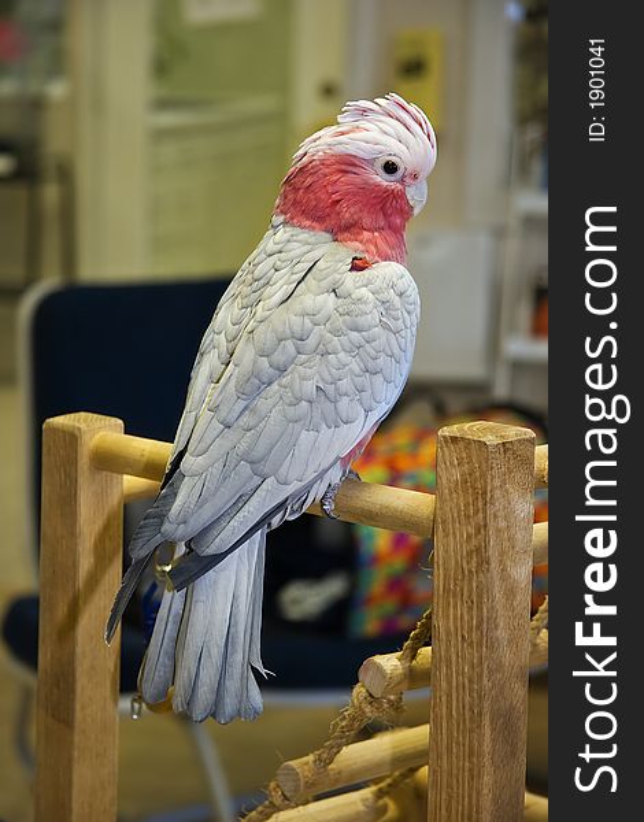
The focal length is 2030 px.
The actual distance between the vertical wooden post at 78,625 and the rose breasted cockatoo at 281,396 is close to 8 in.
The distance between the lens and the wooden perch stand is 40 in.
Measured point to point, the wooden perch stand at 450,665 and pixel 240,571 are 5 in apart.
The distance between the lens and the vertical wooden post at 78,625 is 45 in.
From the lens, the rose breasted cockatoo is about 41 in away.
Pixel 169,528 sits 40 in from the camera.
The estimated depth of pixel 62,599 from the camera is 46 in.
